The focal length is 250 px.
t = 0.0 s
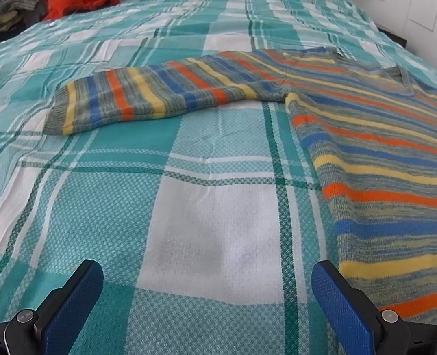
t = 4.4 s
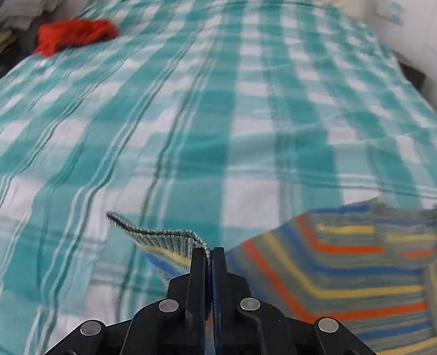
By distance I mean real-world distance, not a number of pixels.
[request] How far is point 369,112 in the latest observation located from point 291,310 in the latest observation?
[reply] My estimate is 51.1 centimetres.
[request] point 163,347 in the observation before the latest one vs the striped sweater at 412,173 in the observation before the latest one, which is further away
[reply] That would be the striped sweater at 412,173 in the observation before the latest one.
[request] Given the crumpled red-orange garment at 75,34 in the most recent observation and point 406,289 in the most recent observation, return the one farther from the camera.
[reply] The crumpled red-orange garment at 75,34 in the most recent observation, I'd say.
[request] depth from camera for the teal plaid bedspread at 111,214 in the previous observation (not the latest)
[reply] Roughly 14.0 centimetres from the viewpoint.
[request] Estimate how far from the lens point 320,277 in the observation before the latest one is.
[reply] Maybe 9.5 centimetres.
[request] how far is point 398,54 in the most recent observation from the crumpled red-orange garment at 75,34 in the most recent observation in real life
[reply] Just about 196.2 centimetres.
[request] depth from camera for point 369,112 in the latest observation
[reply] 51.9 centimetres or so.
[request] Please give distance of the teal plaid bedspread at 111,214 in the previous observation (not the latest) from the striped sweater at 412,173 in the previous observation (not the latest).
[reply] Around 24.5 centimetres, point to point.
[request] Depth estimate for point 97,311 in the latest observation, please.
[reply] Its depth is about 20.8 centimetres.
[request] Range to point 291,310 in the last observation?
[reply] 22.2 centimetres or so.
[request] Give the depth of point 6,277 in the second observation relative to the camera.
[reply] 21.0 centimetres from the camera.
